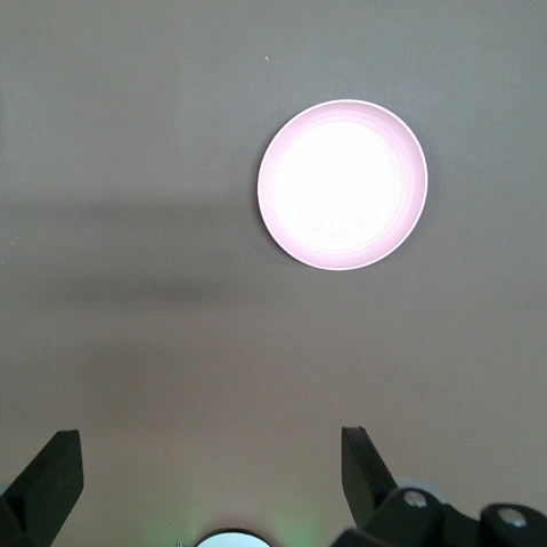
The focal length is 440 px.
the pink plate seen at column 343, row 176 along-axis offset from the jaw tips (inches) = 14.8
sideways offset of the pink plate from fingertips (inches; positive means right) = 5.4
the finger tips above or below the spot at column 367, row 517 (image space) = above
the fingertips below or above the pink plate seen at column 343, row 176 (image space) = below
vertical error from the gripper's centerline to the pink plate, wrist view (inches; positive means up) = 5.3
